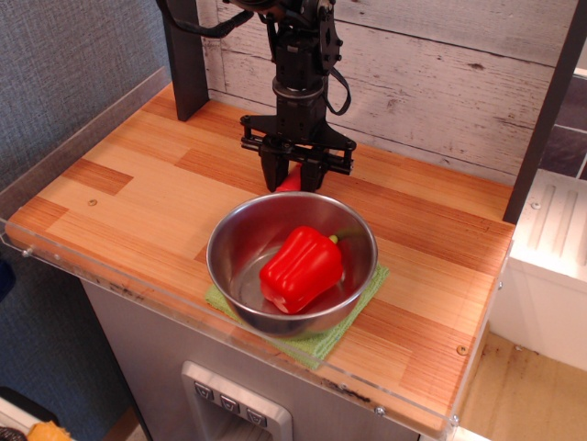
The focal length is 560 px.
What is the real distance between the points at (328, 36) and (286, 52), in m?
0.033
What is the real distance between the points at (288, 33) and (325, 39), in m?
0.038
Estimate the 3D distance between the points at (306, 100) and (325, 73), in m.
0.024
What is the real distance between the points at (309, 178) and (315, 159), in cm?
2.0
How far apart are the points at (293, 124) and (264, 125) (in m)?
0.033
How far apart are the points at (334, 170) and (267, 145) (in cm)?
6.1
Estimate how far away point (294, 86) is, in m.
0.426
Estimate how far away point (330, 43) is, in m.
0.412
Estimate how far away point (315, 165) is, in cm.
46.4
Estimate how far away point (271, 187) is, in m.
0.503
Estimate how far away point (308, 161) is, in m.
0.467
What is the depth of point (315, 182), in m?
0.477
